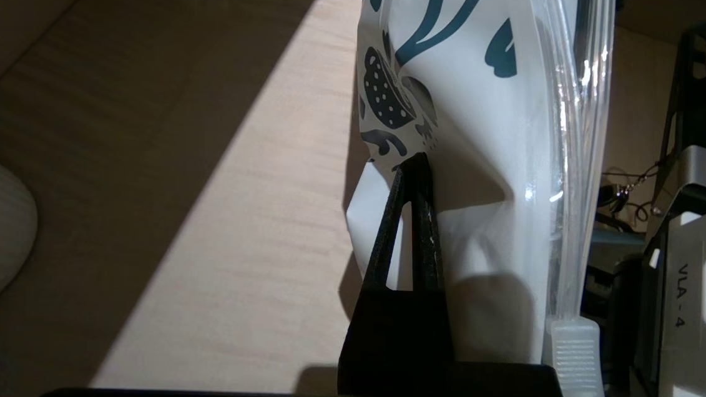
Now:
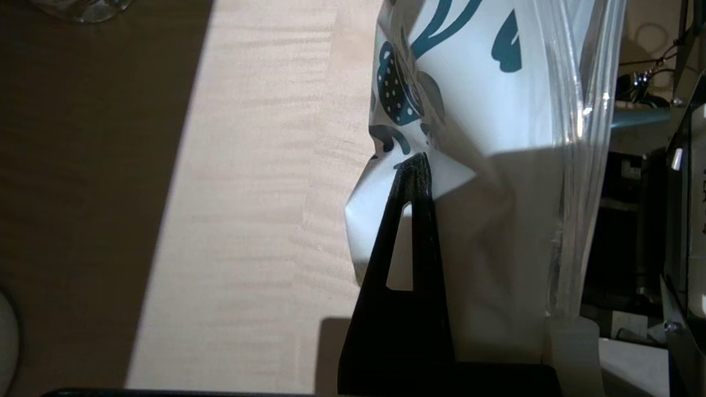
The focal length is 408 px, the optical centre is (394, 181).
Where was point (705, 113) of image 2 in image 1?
[681, 222]
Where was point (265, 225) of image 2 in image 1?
[314, 195]
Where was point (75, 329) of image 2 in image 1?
[94, 247]
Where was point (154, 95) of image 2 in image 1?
[238, 63]
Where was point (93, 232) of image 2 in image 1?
[144, 162]
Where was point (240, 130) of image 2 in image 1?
[310, 110]
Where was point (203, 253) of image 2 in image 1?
[248, 205]
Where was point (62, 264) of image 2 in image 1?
[101, 183]
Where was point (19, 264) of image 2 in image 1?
[57, 173]
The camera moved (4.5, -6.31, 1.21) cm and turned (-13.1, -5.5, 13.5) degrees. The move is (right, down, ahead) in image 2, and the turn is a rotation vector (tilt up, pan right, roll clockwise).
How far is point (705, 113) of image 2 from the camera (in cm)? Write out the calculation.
Match in image 1: (681, 222)
Lens distortion: small
Corrected for the turn = (681, 222) rotated by (13.1, 5.5, -13.5) degrees = (742, 48)
Disparity in y = 48 - 113 = -65 px
Pixels from centre = 48 - 181 = -133 px
Depth = (focal length * move down - pixels from centre * move ahead) / disparity = (408 * (-6.31) - (-133) * 1.21) / (-65) = (-2574.48 - (-160.93)) / (-65) = -2413.55 / (-65) = 37.1 cm
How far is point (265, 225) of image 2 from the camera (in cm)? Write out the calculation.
Match in image 1: (314, 195)
Lens distortion: small
Corrected for the turn = (314, 195) rotated by (13.1, 5.5, -13.5) degrees = (347, 116)
Disparity in y = 116 - 225 = -109 px
Pixels from centre = 116 - 181 = -65 px
Depth = (focal length * move down - pixels from centre * move ahead) / disparity = (408 * (-6.31) - (-65) * 1.21) / (-109) = (-2574.48 - (-78.65)) / (-109) = -2495.83 / (-109) = 22.9 cm
